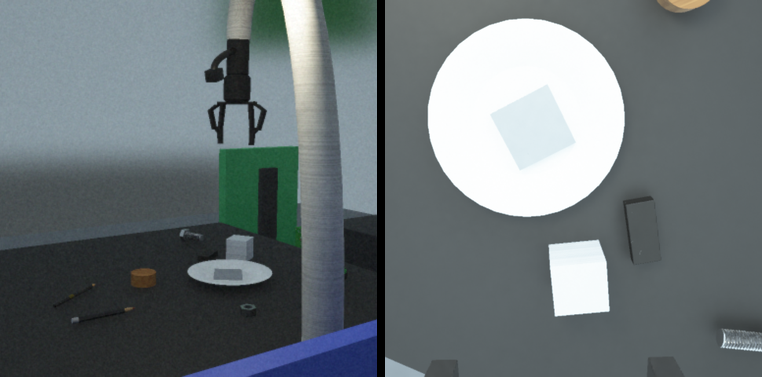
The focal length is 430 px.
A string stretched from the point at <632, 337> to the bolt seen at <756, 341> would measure 129 mm.
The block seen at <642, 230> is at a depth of 434 mm.
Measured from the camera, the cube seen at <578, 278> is 402 mm away.
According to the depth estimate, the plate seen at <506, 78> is 394 mm from the camera.
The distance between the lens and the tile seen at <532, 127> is 403 mm.
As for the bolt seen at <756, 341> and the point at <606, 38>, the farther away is the bolt seen at <756, 341>.
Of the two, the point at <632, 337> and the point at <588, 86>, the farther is the point at <632, 337>.
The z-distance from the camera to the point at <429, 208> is 425 mm.
